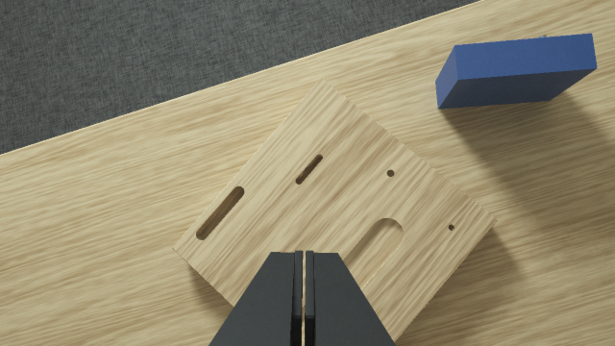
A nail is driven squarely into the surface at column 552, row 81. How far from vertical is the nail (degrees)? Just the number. 90
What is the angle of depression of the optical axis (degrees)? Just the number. 80
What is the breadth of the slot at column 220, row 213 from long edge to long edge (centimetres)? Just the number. 1.0
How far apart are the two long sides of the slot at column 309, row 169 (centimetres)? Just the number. 0.6
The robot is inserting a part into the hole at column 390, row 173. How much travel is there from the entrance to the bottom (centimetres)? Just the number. 0.6
